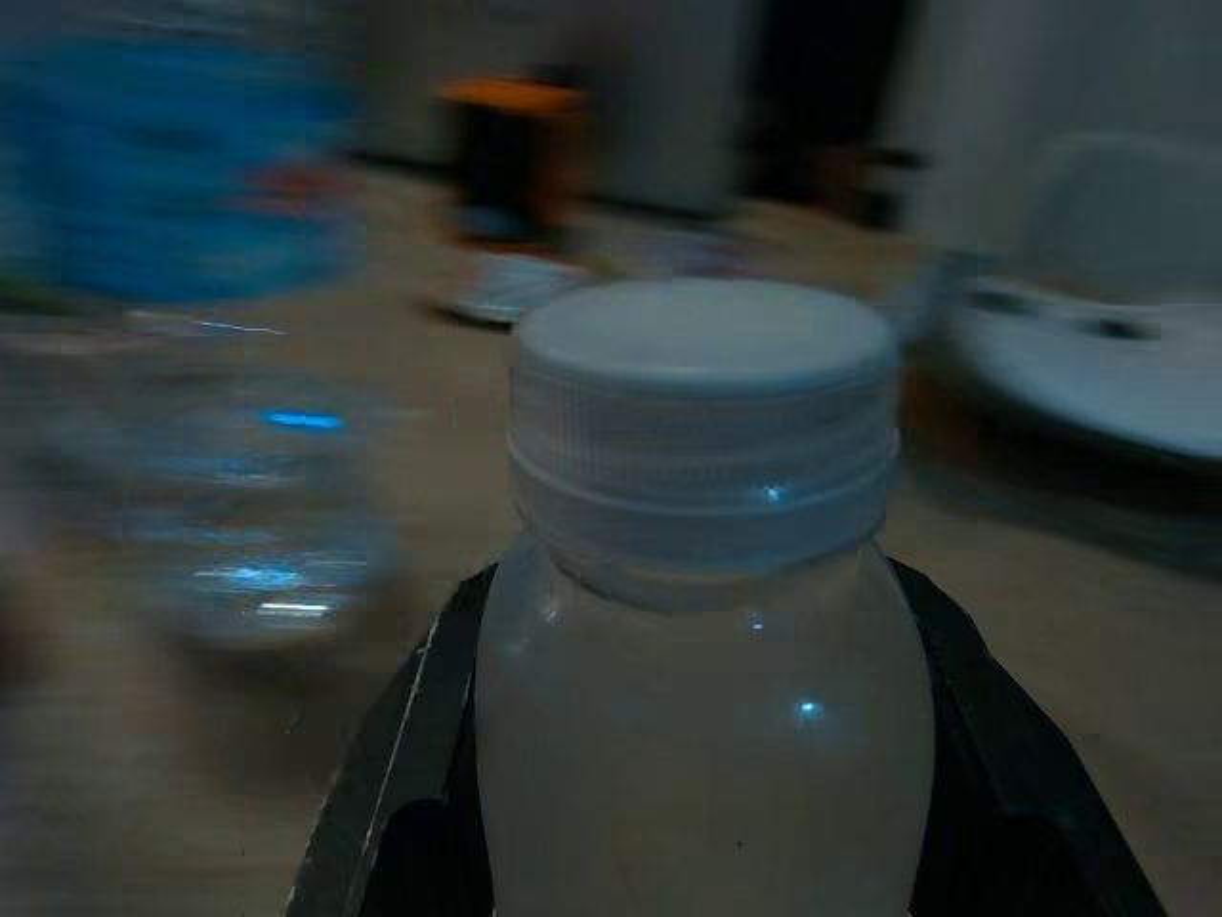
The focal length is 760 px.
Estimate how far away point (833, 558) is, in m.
0.064
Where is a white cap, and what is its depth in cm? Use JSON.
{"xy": [707, 421], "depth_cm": 5.6}
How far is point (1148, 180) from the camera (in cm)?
77.6
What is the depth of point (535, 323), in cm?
6.7
